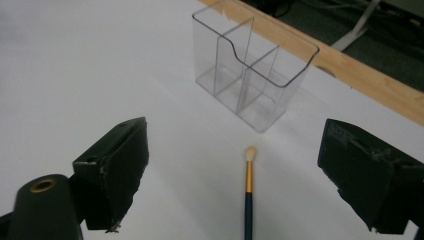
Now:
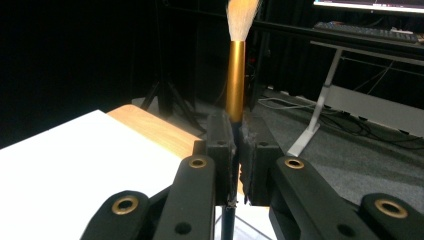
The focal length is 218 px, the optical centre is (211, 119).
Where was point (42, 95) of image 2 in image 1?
out of view
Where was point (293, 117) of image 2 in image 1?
[337, 19]
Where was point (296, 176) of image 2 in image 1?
on the gripper
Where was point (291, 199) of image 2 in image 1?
on the gripper
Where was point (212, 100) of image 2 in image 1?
out of view
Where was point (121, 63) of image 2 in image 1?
out of view
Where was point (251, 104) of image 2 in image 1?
[290, 0]
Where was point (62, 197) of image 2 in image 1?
[101, 26]
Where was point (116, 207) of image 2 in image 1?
on the gripper
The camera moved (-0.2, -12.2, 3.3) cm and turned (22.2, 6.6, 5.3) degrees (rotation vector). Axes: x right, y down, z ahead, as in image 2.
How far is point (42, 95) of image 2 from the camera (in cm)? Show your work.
Same point in image 1: out of view, so can't triangulate
Depth by eye ≈ 99.7 cm
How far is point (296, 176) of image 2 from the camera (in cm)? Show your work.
Same point in image 1: it moves with the camera, so can't triangulate
Depth by eye ≈ 6.4 cm
